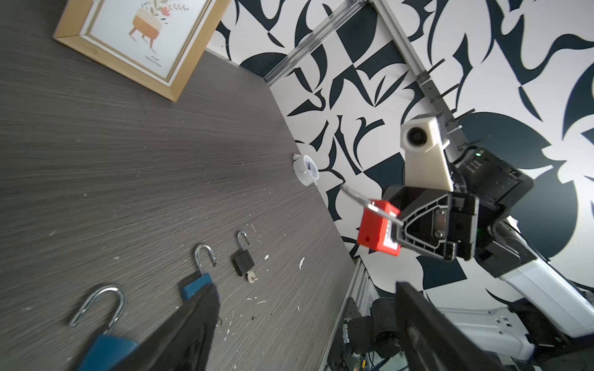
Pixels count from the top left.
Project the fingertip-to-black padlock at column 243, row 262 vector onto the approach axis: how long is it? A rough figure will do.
Something like 7 inches.
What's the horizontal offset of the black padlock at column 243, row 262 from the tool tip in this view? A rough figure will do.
I'd say 4 inches to the left.
